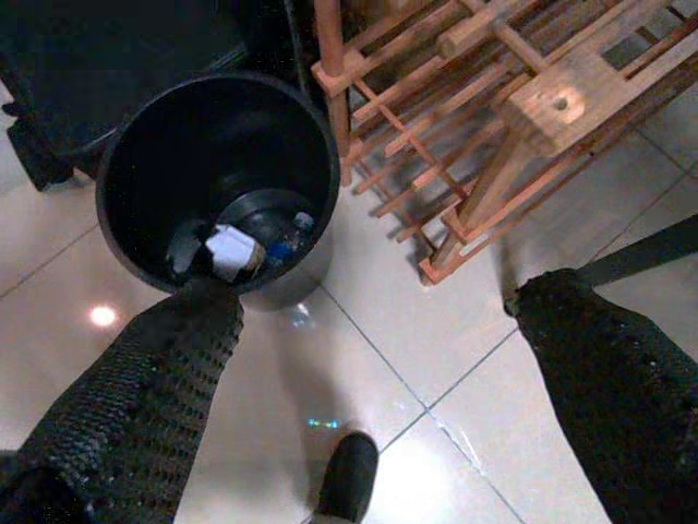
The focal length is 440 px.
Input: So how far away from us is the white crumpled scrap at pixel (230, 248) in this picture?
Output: ~0.665 meters.
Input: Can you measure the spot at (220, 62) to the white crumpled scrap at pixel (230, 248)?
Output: ~0.269 meters.
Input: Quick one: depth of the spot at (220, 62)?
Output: ~0.502 meters.
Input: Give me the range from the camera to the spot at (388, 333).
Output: ~0.651 meters.
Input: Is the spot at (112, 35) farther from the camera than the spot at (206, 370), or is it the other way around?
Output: The spot at (112, 35).
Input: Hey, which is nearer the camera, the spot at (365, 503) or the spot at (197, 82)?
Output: The spot at (197, 82).
